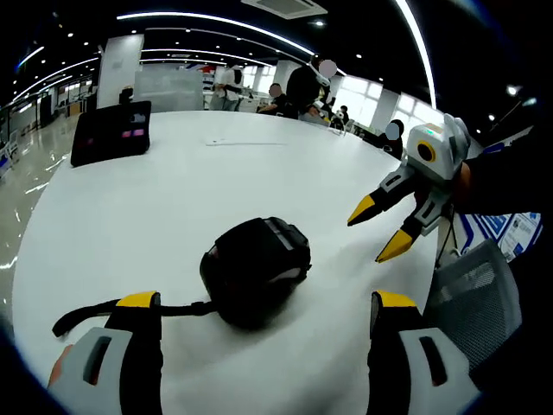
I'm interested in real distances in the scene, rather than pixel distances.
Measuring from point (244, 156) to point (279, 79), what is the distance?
6.406 m

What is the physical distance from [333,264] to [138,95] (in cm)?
116.2

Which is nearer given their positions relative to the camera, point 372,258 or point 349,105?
point 372,258

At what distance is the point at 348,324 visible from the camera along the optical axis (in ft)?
0.530

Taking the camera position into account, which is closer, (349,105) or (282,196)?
(282,196)

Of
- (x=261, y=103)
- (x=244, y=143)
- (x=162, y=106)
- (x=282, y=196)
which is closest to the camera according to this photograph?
(x=282, y=196)

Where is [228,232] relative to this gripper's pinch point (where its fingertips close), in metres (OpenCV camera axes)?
(-0.032, -0.044, 0.002)

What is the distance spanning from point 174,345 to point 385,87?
6.377 metres

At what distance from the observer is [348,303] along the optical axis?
184 mm

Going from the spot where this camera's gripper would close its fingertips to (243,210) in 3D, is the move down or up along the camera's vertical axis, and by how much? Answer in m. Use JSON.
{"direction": "up", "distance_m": 0.058}

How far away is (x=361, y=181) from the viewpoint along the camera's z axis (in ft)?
1.721

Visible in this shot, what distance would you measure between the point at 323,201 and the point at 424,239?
1.023ft

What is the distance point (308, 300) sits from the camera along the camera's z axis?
7.04 inches

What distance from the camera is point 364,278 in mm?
219

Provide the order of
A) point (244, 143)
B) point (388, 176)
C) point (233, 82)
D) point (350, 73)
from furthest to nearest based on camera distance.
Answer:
point (350, 73) > point (233, 82) > point (244, 143) > point (388, 176)

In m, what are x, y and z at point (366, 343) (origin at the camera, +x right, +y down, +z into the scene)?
(0.106, 0.149, 0.143)

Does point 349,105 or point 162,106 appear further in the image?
point 349,105

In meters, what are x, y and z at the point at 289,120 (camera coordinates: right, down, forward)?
(0.123, -0.639, 1.193)

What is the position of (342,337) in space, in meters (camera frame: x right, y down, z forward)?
(0.075, 0.135, 0.148)

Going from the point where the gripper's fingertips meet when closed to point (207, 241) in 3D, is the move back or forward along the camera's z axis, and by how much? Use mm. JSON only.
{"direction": "forward", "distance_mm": 95}

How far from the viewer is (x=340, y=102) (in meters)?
5.107

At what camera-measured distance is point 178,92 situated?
0.823 m

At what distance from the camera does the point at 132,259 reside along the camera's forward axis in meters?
0.154

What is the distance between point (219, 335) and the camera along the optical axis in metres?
0.125

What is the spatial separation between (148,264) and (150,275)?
14mm

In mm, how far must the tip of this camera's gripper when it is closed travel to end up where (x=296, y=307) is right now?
71

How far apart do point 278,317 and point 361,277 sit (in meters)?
0.136
